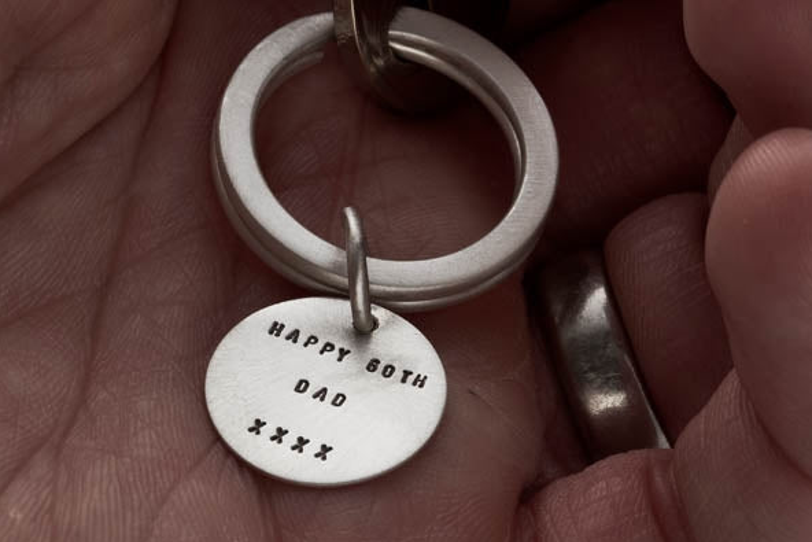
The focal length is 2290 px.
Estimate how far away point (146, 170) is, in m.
0.214
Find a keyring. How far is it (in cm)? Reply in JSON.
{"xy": [358, 335], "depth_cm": 20.1}
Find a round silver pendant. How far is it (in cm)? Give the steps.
Position in the image: (325, 393)
Edge pixels: (205, 387), (443, 398)
Size in the image = √((443 − 205)² + (398 − 387)²) = 238 px
Physical size ≈ 2.1 cm
Depth = focal length × physical size / size in the image = 2290 × 2.1 / 238 = 20.2 cm
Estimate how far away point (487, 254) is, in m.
0.204
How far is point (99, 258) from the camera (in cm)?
20.8
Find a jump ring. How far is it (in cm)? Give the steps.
Position in the image: (358, 272)
Edge pixels: (351, 207), (365, 335)
Size in the image = √((365 − 351)² + (335 − 207)²) = 129 px
Physical size ≈ 1.1 cm
Depth = focal length × physical size / size in the image = 2290 × 1.1 / 129 = 19.5 cm
